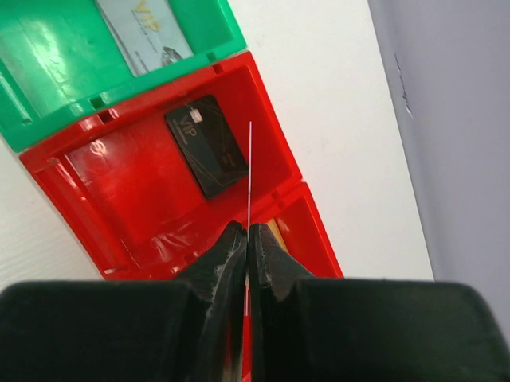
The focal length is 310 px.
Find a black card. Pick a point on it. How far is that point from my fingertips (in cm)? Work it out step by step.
Where the fingertips would meet: at (247, 227), depth ≈ 14.9 cm
Black card: at (202, 134), depth ≈ 30.4 cm
Forward = object depth − fingertip depth = 30.4 − 14.9 = 15.5 cm
Right of the fingertips ≈ -4.6 cm
Down from the fingertips ≈ -7.1 cm
Straight-line distance = √(forward² + right² + down²) = √(15.5² + (-4.6)² + (-7.1)²) = 17.7 cm
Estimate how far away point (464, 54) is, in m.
0.402
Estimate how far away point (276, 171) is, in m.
0.284
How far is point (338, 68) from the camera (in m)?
0.411
